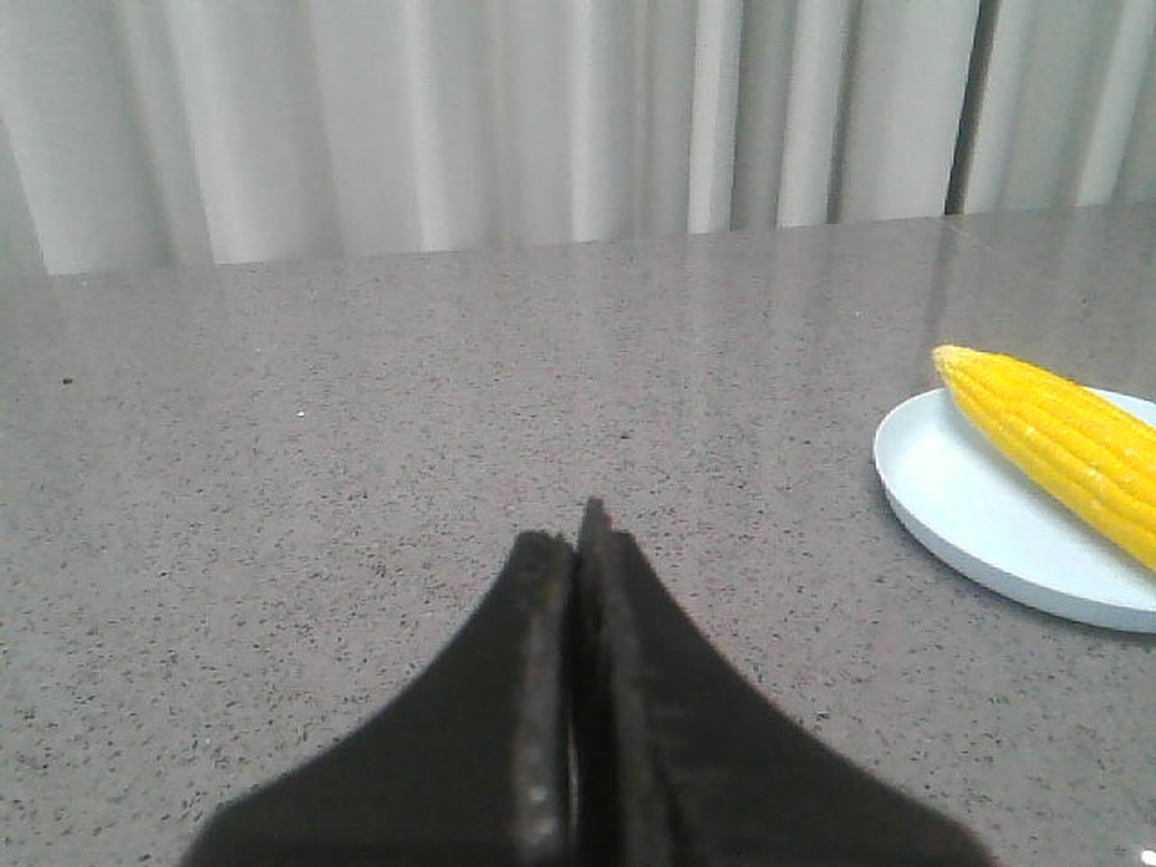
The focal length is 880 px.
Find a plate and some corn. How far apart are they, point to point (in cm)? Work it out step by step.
Plate: at (972, 510), depth: about 41.1 cm
Corn: at (1090, 452), depth: about 38.3 cm
Difference across the image: about 4.7 cm
Depth difference = 41.1 - 38.3 = 2.8 cm
Distance = sqrt(difference across the image^2 + depth difference^2) = sqrt(4.7^2 + 2.8^2) = 5.5 cm
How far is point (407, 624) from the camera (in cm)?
35.8
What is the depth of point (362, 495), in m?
0.441
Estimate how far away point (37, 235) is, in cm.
72.9
